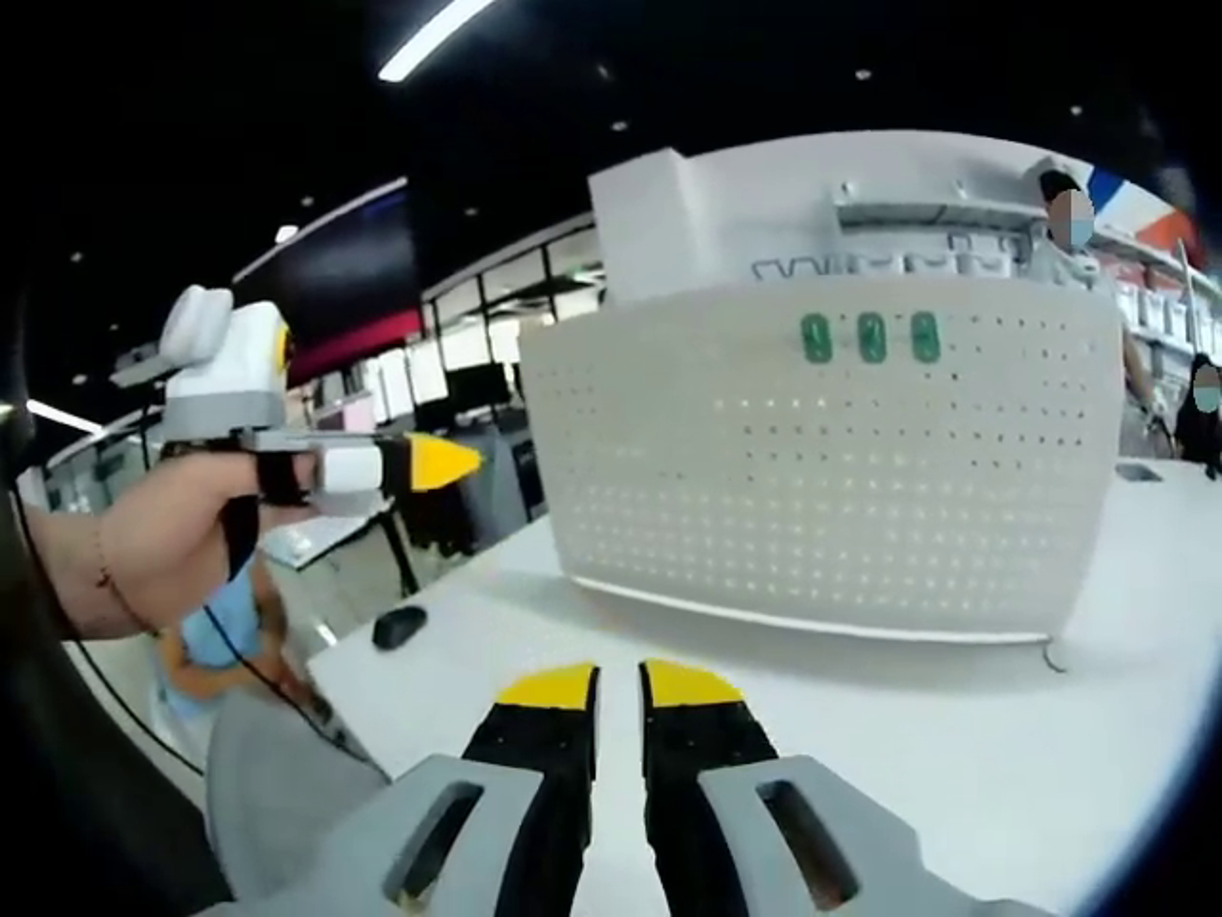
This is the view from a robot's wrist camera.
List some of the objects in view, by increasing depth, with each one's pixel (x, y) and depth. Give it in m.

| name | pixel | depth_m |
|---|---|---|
| green plastic hook | [925, 333] | 0.257 |
| green plastic hook | [871, 329] | 0.285 |
| white pegboard | [911, 455] | 0.297 |
| green plastic hook | [816, 329] | 0.313 |
| black computer mouse | [392, 629] | 0.481 |
| black monitor | [331, 419] | 0.801 |
| black monitor | [436, 415] | 2.853 |
| black monitor | [476, 386] | 3.006 |

